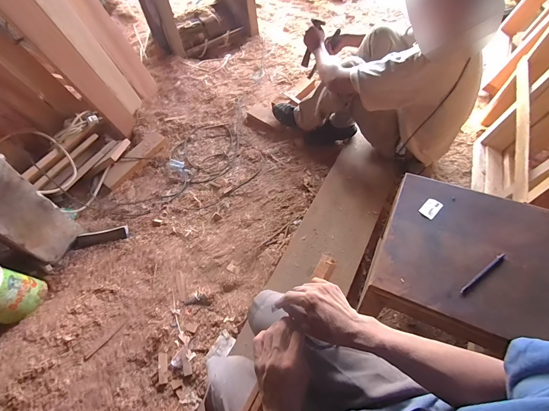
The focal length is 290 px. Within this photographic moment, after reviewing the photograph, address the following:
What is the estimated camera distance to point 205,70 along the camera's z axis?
189.4 cm

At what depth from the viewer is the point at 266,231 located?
125.7 cm

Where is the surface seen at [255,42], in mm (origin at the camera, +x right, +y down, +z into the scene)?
(-144, -1221, 2166)

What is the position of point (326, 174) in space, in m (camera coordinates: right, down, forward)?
(0.256, -0.154, 1.421)

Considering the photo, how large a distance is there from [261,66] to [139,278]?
1.601 metres

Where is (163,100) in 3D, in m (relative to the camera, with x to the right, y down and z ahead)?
(-0.668, -0.629, 1.732)

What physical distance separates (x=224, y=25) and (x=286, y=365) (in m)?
2.354

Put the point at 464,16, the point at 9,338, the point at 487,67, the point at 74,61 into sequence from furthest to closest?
the point at 487,67
the point at 74,61
the point at 9,338
the point at 464,16

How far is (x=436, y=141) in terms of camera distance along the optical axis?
1.195m

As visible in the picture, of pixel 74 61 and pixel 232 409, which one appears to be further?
pixel 74 61

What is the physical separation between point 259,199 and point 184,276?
47.2 cm

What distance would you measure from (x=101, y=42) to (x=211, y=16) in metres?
0.999

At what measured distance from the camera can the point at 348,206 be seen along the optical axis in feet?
4.116

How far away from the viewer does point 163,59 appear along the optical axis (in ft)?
6.332

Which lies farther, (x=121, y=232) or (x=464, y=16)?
(x=121, y=232)

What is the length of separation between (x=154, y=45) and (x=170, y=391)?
2.070 m

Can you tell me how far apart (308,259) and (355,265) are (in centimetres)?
18.3

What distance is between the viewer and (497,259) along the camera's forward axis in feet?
2.049

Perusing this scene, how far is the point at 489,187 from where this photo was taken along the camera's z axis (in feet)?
4.161

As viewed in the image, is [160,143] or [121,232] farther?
[160,143]

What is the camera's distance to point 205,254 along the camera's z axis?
46.70 inches

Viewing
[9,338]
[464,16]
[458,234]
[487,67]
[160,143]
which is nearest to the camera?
[458,234]

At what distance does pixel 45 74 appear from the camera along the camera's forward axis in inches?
51.88
